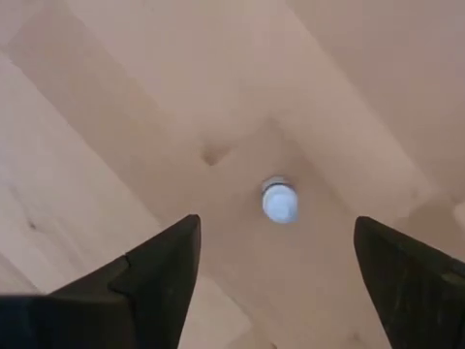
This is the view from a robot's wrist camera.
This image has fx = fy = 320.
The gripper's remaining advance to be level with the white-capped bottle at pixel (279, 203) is 4.3 cm.
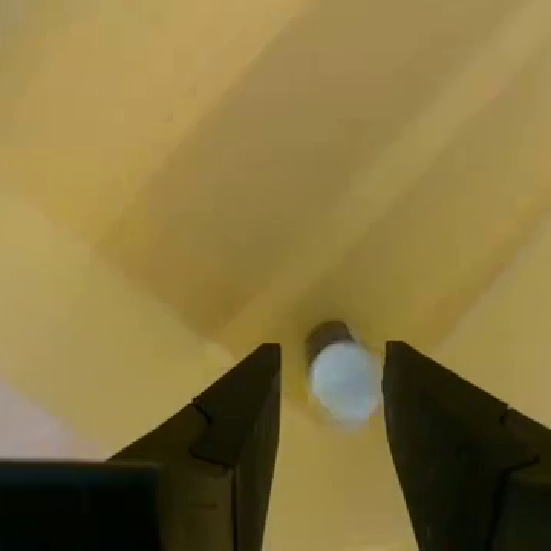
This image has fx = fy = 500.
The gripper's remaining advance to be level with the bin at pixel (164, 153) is 6.3 cm.
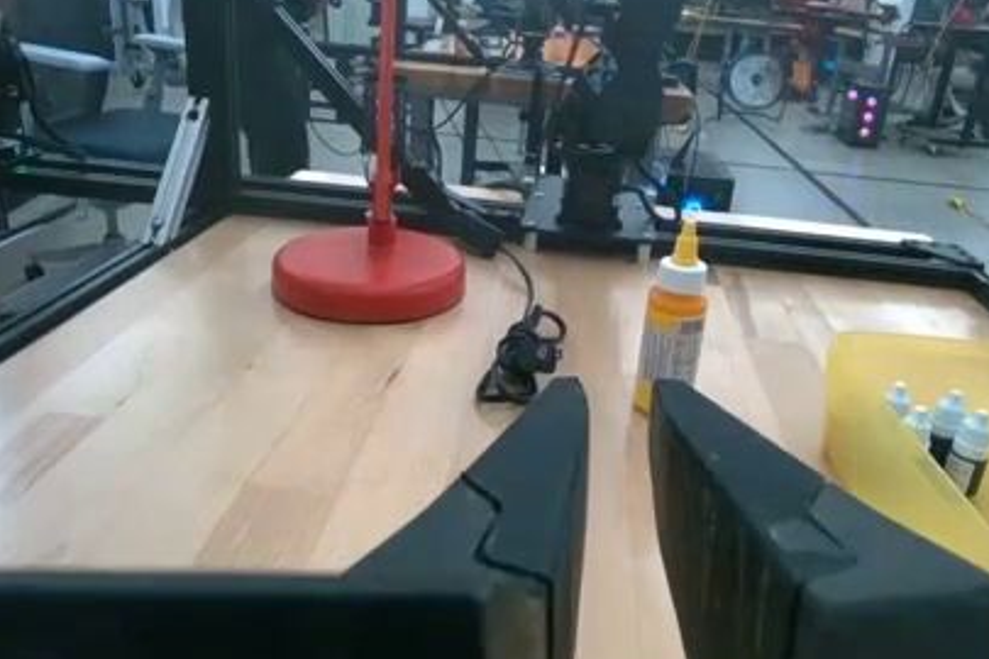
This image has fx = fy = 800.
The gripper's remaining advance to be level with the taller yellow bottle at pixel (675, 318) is 31.4 cm.
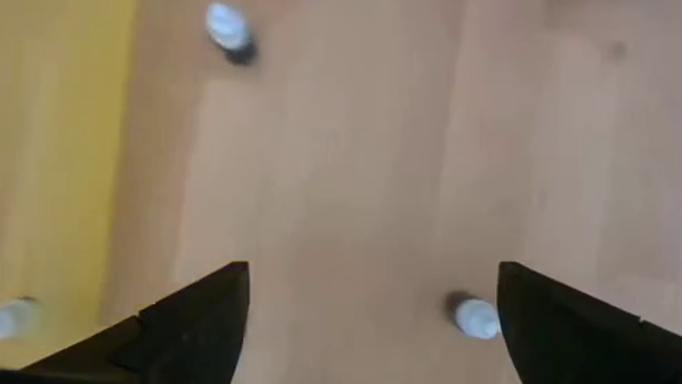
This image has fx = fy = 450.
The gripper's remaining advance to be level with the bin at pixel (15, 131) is 15.5 cm.
